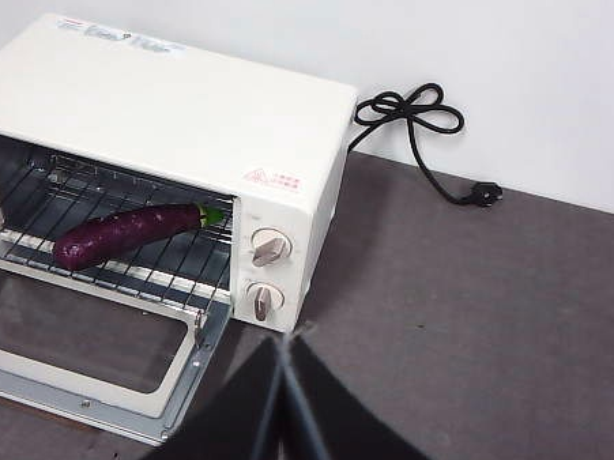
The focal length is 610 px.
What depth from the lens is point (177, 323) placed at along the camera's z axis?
65.5cm

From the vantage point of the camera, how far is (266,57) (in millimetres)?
851

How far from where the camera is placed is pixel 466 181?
2.947 ft

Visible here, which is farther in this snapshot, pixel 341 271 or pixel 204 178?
pixel 341 271

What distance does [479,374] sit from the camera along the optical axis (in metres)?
0.664

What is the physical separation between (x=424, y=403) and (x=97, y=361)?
333 mm

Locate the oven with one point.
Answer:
(153, 100)

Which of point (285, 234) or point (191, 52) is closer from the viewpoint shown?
point (285, 234)

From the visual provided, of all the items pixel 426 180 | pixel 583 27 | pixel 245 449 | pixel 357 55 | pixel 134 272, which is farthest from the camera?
pixel 426 180

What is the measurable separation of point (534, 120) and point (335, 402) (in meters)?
0.799

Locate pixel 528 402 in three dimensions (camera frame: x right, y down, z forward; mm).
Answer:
(230, 179, 649)

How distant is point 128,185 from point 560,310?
53.7 cm

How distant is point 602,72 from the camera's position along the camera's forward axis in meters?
0.761

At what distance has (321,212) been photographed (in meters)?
0.576

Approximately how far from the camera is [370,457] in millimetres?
82

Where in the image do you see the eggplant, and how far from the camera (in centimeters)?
[127,237], 58.7 centimeters

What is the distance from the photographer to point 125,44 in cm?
66.0

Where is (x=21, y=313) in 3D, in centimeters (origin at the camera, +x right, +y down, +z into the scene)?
(-30.0, 8.8, 63.6)

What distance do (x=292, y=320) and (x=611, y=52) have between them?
496 mm
